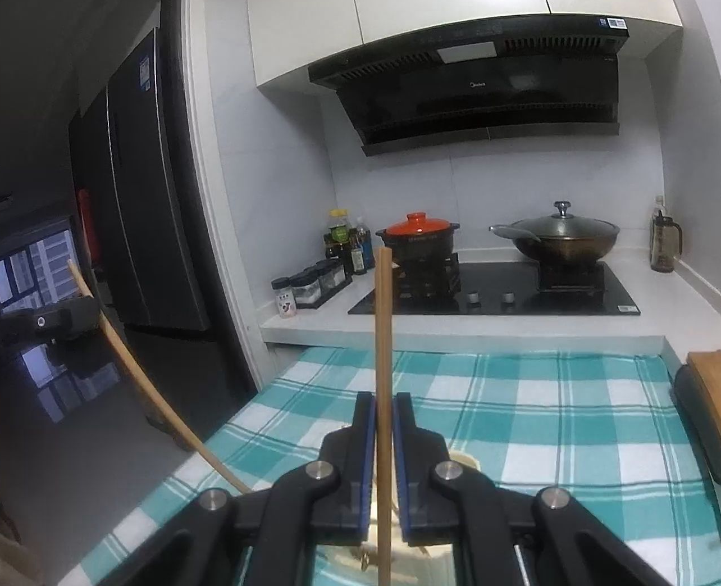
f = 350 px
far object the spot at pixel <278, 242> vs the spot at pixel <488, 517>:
spot at pixel <278, 242>
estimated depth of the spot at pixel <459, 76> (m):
0.837
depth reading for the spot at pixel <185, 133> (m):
0.761
